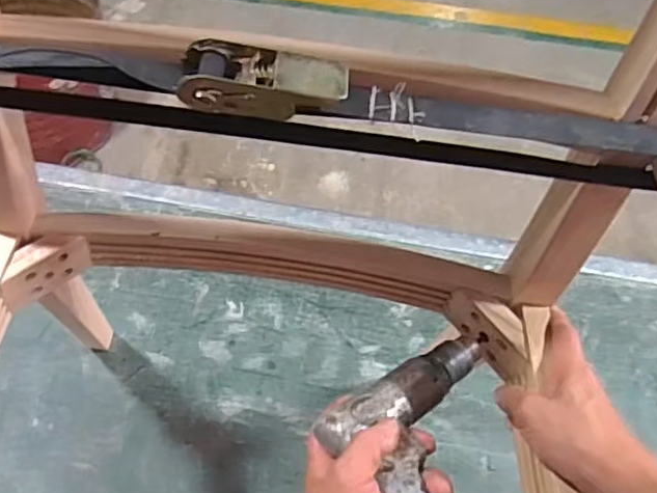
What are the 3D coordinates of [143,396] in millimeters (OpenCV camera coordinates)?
(-261, 212, 882)

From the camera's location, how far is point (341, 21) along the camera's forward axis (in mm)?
2169

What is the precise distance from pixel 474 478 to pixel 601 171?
573 mm

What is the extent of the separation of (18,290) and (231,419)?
437 mm

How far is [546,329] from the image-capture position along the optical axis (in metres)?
0.557

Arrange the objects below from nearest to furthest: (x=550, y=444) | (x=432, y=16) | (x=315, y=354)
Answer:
(x=550, y=444) → (x=315, y=354) → (x=432, y=16)

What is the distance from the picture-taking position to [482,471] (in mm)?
899

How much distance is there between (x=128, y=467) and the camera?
0.833m

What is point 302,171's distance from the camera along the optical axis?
6.382 feet

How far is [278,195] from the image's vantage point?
1924mm

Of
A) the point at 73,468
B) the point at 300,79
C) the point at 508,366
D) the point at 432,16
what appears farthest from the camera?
the point at 432,16

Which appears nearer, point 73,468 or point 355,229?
point 73,468

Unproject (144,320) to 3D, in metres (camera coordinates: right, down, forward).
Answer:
(-0.277, 0.111, 0.937)

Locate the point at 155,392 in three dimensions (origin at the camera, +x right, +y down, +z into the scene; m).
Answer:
(-0.246, 0.207, 0.888)

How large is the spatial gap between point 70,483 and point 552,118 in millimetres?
734

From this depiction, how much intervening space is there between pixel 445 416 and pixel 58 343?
0.564 metres

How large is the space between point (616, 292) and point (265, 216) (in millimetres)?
565

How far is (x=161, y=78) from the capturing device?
0.384 meters

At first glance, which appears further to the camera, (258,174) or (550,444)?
(258,174)

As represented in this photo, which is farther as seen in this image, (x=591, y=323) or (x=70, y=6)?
(x=70, y=6)

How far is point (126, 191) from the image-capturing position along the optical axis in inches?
41.04

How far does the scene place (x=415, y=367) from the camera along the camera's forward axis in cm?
51.9

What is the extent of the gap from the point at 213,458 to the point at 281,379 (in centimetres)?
14.4
